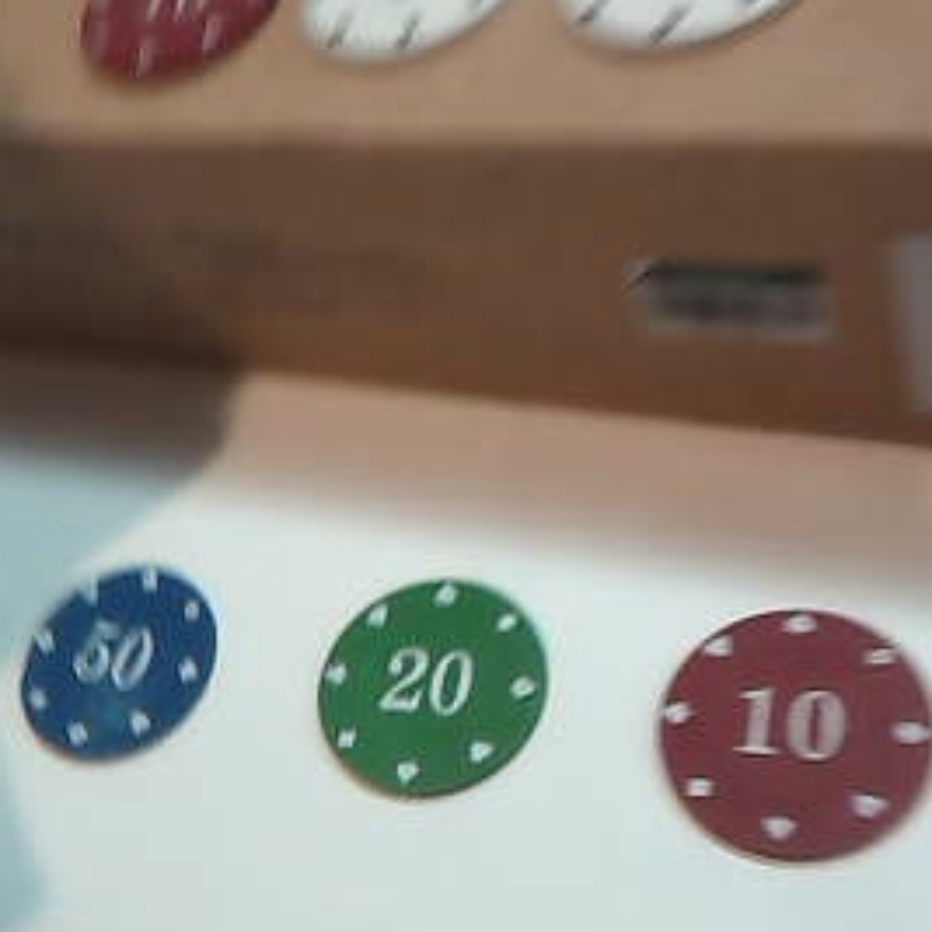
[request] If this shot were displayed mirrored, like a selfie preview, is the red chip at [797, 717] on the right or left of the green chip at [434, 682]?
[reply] Left
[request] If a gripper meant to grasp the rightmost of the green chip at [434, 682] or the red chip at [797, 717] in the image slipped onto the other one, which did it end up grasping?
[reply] The green chip
